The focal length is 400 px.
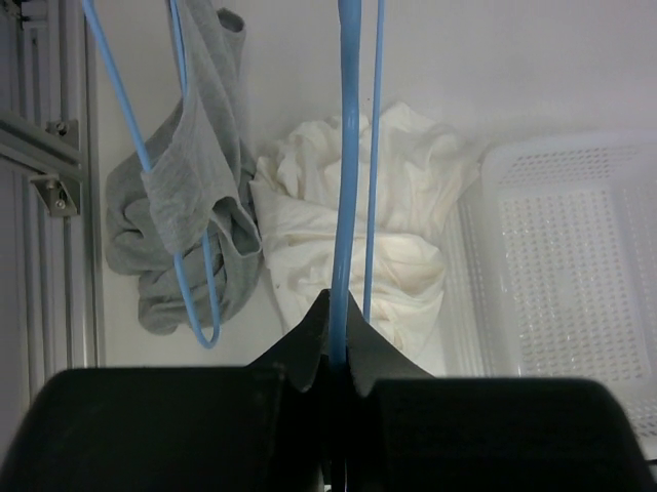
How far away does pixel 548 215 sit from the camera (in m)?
0.54

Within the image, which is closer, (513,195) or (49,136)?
(49,136)

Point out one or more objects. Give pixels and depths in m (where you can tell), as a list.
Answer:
- grey garment (195, 174): 0.205 m
- bare thin light-blue wire hanger (349, 154)

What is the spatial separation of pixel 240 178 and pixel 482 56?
38.8cm

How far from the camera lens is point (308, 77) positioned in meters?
0.56

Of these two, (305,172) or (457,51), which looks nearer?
(305,172)

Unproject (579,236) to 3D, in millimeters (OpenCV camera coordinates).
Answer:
(334, -14, 541)

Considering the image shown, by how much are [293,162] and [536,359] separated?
0.40m

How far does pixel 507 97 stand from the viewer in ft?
1.86

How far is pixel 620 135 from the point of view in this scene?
0.46m

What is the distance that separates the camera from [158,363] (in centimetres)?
50.1

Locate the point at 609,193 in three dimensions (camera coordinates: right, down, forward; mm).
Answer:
(381, -74, 549)

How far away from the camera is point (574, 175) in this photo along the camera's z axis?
52.0cm

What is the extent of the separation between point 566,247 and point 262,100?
45.9 cm

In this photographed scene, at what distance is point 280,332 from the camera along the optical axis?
0.51 metres

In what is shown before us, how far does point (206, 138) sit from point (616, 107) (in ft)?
1.95

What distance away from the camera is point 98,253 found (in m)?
0.50

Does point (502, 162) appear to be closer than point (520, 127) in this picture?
Yes
